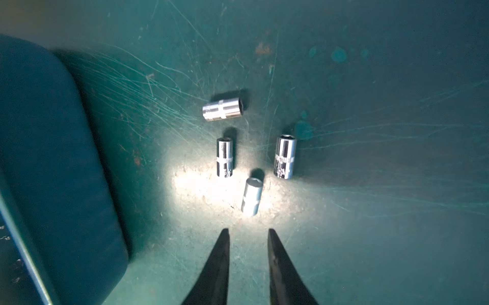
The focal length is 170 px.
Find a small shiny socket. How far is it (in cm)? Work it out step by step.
Position in the image: (253, 187)
Edges: (248, 215), (255, 178)
Size in pixels = sqrt((255 - 248)^2 + (215 - 178)^2) = 38 px
Physical size: about 2.6 cm
Depth = focal length * physical size / size in pixels = 170 * 2.6 / 38 = 11.6 cm
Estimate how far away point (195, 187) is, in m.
0.144
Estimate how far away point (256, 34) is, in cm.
10.7
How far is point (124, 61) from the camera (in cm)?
13.1
